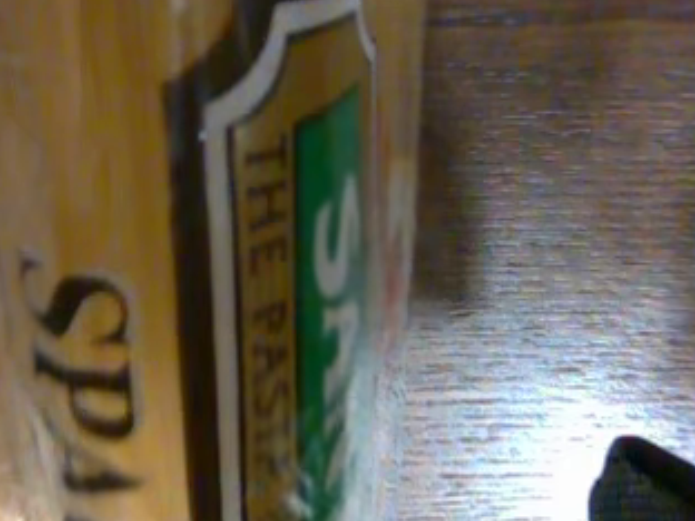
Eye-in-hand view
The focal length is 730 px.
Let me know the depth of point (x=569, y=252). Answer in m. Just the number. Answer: 0.118
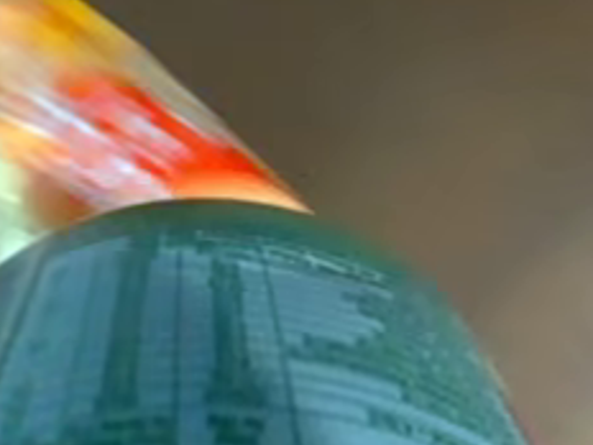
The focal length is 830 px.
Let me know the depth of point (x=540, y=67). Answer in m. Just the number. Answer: 0.405
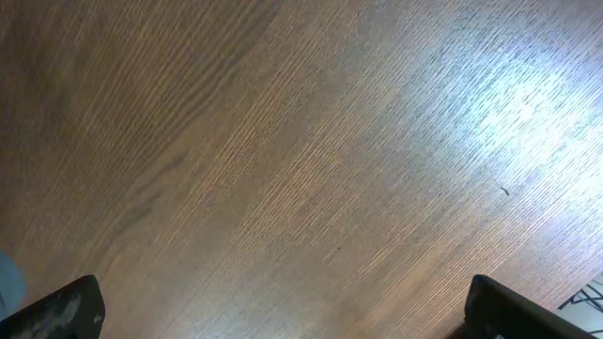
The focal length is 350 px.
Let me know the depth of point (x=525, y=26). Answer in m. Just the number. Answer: 0.241
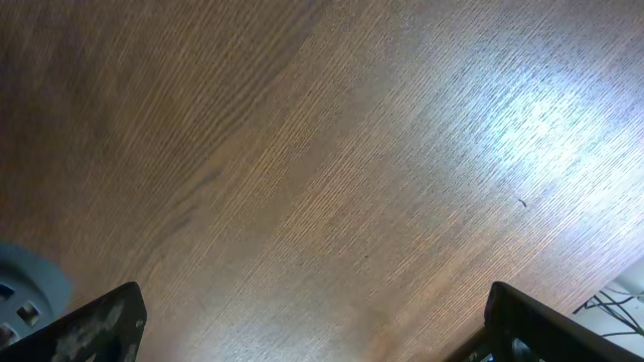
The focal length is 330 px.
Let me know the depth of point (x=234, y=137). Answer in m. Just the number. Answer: 0.249
